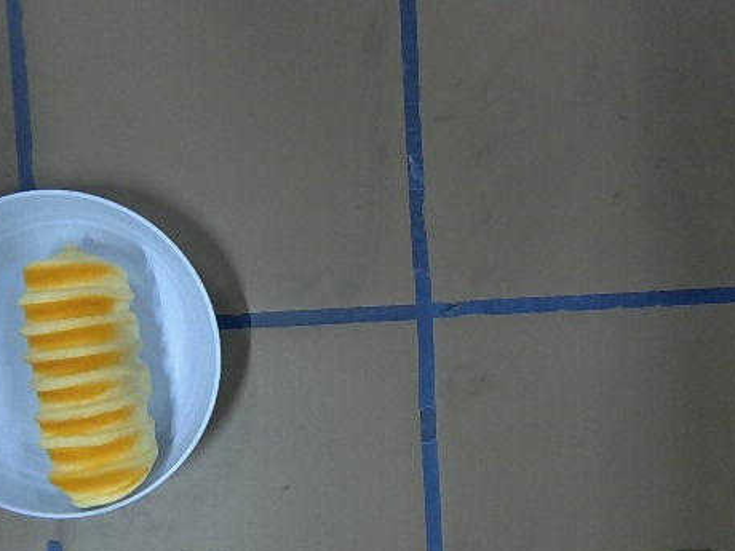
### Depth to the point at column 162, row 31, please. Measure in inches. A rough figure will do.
19 in

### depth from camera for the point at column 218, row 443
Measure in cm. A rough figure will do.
48 cm

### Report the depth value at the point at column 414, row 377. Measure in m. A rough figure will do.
0.47 m

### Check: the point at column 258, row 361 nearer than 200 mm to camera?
No

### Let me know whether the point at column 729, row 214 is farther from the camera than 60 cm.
No

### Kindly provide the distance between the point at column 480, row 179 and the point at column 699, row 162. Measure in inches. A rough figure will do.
5 in

